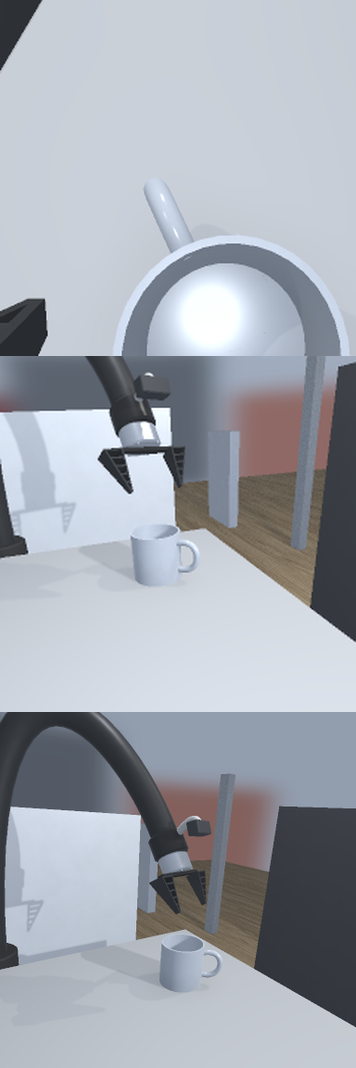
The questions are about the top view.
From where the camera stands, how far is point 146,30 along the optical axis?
1.005ft

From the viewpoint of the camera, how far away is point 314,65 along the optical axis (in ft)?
0.97

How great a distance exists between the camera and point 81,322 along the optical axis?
270 millimetres

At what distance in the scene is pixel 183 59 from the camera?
30.0 centimetres
